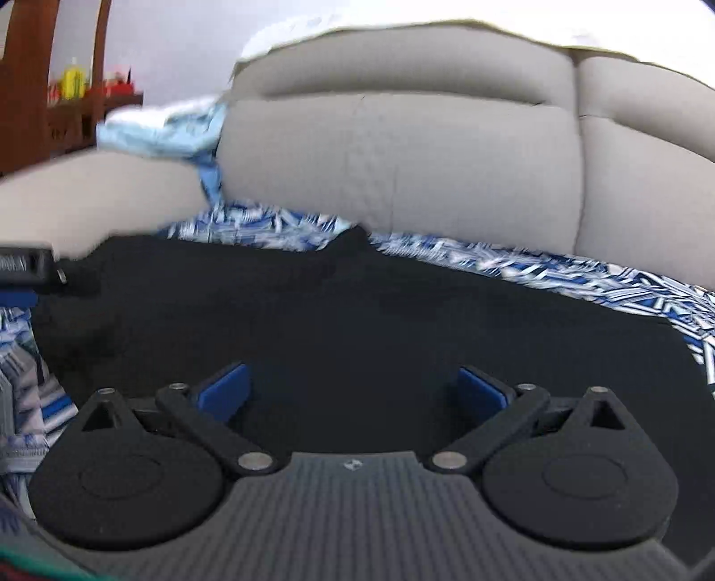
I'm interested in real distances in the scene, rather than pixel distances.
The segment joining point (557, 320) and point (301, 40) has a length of 67.6 cm.
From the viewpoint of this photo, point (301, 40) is 53.2 cm away.
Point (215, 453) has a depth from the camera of 6.1 cm.
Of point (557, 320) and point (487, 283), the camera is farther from point (487, 283).
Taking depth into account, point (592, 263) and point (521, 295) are 27.4 cm apart.
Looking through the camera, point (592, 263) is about 40.7 cm away.
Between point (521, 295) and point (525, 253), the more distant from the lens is point (525, 253).
